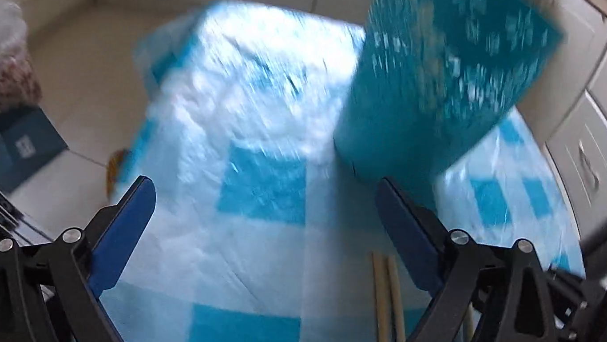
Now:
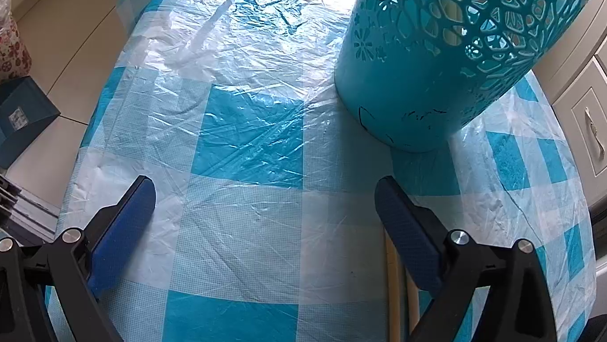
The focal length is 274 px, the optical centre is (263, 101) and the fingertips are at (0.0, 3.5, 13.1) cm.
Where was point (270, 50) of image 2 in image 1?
[279, 111]
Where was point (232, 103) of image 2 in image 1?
[248, 154]
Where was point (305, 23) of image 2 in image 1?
[310, 89]
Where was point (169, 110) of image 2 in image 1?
[196, 158]
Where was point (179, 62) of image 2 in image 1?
[203, 117]
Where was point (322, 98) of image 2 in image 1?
[323, 153]
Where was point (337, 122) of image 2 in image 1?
[334, 173]
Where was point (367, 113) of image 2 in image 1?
[359, 166]
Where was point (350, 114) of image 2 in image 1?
[345, 167]
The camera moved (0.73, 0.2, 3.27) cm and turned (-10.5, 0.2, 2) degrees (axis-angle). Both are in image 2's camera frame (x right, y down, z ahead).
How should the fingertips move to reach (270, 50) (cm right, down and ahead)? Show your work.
Same point in image 1: (279, 111)
Lens distortion: small
Corrected for the turn = (279, 111) rotated by (10.5, -0.2, -2) degrees = (278, 60)
Disparity in y = 60 − 50 = 10 px
Pixels from centre = 60 − 101 = -41 px
Depth = (focal length × move down − pixels from centre × move ahead) ÷ disparity = (274 × 0.2 − (-41) × 3.27) ÷ 10 = (54.8 − (-134.07)) ÷ 10 = 188.87 ÷ 10 = 18.9 cm
Right of the camera = (x − centre x) × depth ÷ focal length = (270 − 263) × 18.9 ÷ 274 = 0.5 cm
Down from the camera = (y − centre y) × depth ÷ focal length = (50 − 101) × 18.9 ÷ 274 = -3.5 cm
From the fingertips = (right, down, depth) − fingertips = (0.5, -3.5, 18.9) − (0.0, 3.5, 13.1) = (0.5, -7.0, 5.8) cm
If I closed now, would that point be between the fingertips? no
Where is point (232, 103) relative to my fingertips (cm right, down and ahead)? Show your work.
Same point in image 1: (248, 154)
Lens distortion: small
Corrected for the turn = (248, 154) rotated by (10.5, -0.2, -2) degrees = (248, 104)
Disparity in x = 248 − 232 = 16 px
Pixels from centre = 248 − 263 = -15 px
Depth = (focal length × move right − pixels from centre × move ahead) ÷ disparity = (274 × 0.73 − (-15) × 3.27) ÷ 16 = (200.02 − (-49.05)) ÷ 16 = 249.07 ÷ 16 = 15.6 cm
Right of the camera = (x − centre x) × depth ÷ focal length = (232 − 263) × 15.6 ÷ 274 = -1.8 cm
Down from the camera = (y − centre y) × depth ÷ focal length = (103 − 101) × 15.6 ÷ 274 = 0.1 cm
From the fingertips = (right, down, depth) − fingertips = (-1.8, 0.1, 15.6) − (0.0, 3.5, 13.1) = (-1.8, -3.4, 2.5) cm
If I closed now, would that point be between the fingertips? no
